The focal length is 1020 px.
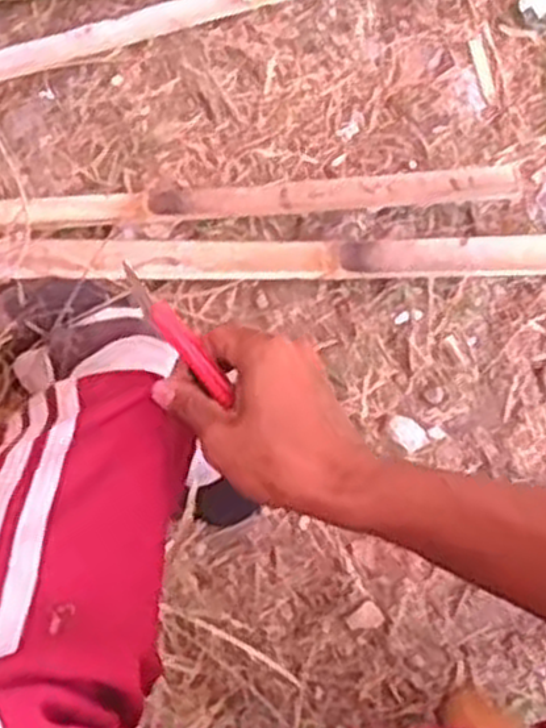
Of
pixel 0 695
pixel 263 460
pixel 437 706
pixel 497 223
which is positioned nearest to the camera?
pixel 0 695

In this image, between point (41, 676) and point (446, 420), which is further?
point (446, 420)

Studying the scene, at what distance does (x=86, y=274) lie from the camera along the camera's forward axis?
797 mm

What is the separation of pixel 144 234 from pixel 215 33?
188 millimetres

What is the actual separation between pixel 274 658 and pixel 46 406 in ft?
1.053

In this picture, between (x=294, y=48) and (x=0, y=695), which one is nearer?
(x=0, y=695)

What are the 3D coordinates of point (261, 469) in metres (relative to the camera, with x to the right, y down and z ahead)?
(-0.006, 0.052, 0.516)

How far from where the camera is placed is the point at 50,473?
0.480m

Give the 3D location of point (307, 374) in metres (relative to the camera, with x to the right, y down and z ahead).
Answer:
(0.018, 0.005, 0.526)

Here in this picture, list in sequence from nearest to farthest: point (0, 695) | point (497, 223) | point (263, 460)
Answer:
point (0, 695), point (263, 460), point (497, 223)

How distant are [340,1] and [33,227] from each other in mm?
331

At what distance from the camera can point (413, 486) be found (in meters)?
0.489

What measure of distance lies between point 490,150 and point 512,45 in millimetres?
99

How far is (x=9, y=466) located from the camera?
479mm

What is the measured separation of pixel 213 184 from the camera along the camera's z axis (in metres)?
0.842

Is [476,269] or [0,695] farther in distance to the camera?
[476,269]

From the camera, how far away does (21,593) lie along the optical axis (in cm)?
40.8

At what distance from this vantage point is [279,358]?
20.83 inches

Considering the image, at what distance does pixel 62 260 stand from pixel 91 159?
9.8 centimetres

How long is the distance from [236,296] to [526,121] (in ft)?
0.950

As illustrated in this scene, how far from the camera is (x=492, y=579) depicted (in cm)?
48.0

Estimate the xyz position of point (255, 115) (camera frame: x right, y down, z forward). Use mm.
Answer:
(-15, -212, 859)

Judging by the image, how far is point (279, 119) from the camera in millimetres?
857
